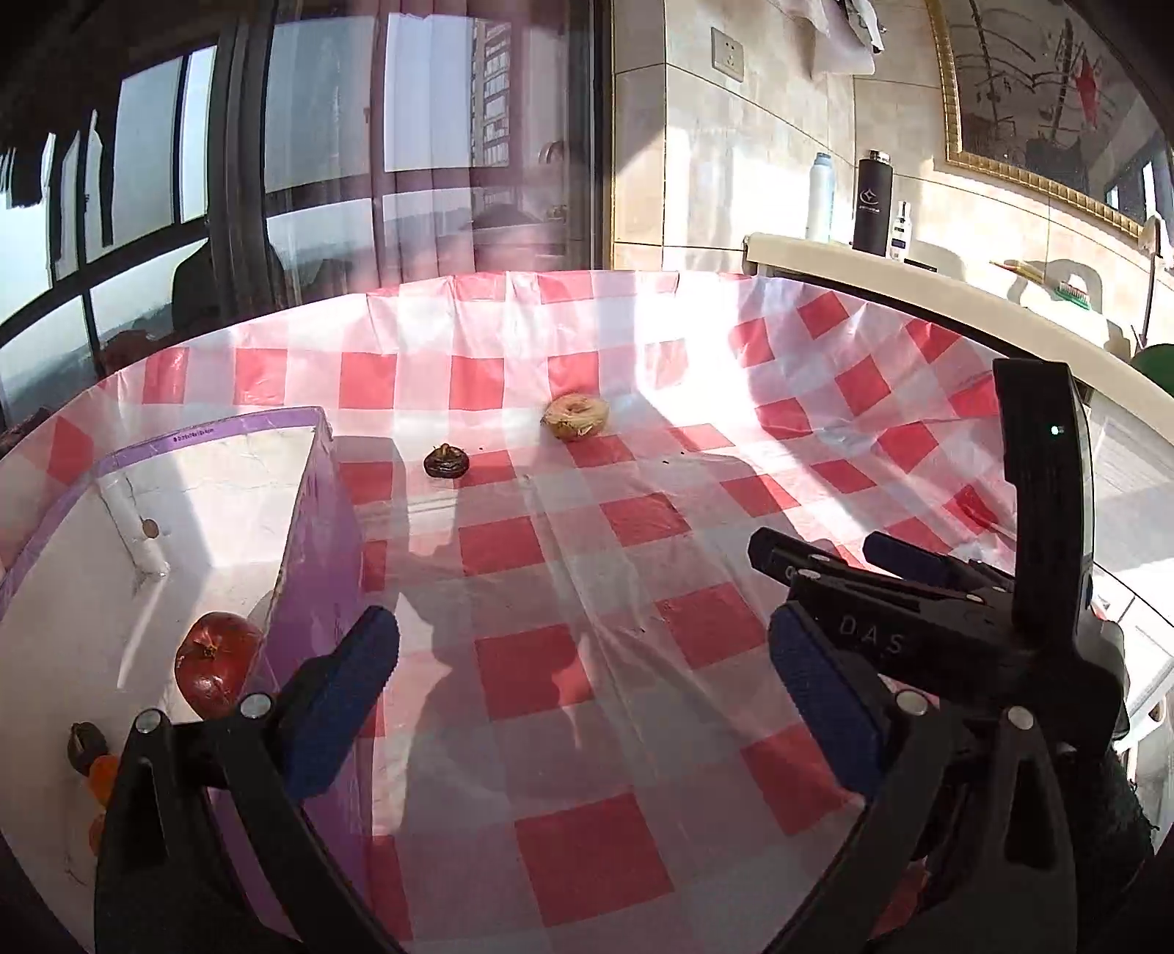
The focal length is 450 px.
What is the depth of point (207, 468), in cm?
24.5
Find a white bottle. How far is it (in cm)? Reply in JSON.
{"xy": [820, 194], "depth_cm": 59.6}
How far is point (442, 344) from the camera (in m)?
0.405
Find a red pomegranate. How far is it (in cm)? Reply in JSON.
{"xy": [217, 664], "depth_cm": 15.8}
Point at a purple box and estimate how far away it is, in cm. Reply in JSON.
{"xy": [323, 528], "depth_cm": 20.4}
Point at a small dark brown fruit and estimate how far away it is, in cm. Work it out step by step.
Pixel: (448, 462)
Edge pixels: (424, 459), (470, 463)
Size in the image = sqrt((470 - 424)**2 + (463 - 459)**2) = 46 px
Real size ~ 4.2 cm
Depth = focal length * real size / size in the image = 450 * 4.2 / 46 = 41.1 cm
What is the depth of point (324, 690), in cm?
7.0
